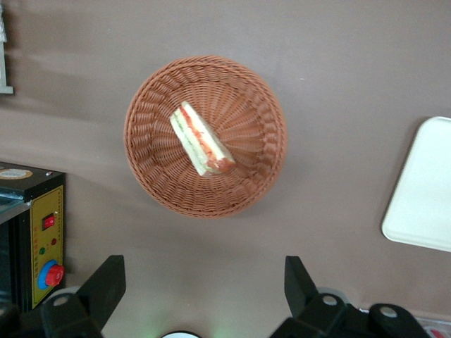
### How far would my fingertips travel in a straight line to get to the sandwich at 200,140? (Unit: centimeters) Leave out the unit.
30.5

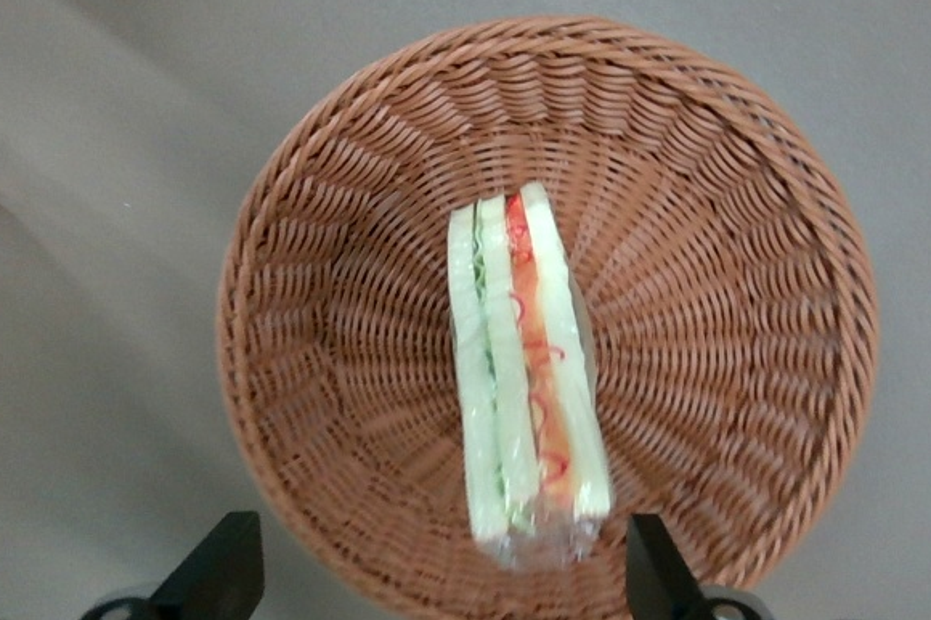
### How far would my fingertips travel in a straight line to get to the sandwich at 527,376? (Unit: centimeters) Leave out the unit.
8.2

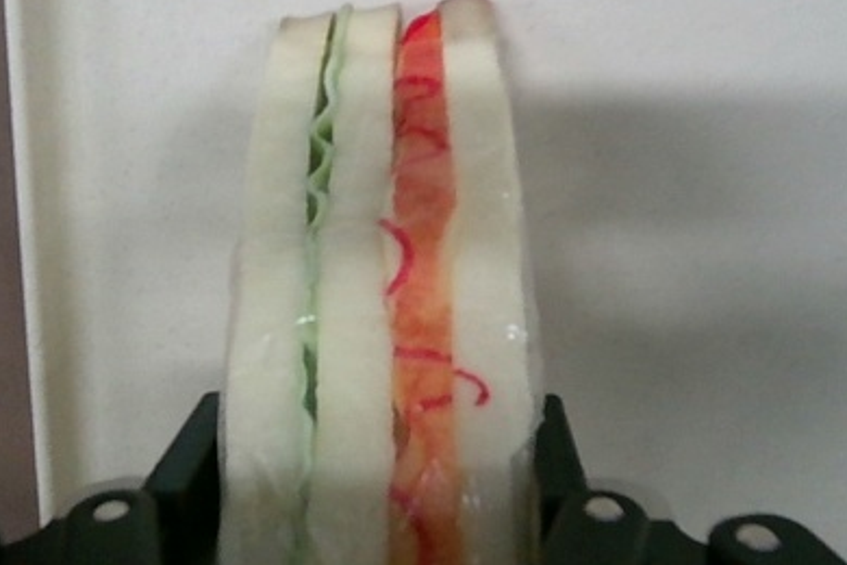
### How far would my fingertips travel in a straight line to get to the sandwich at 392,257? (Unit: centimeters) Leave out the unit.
4.6

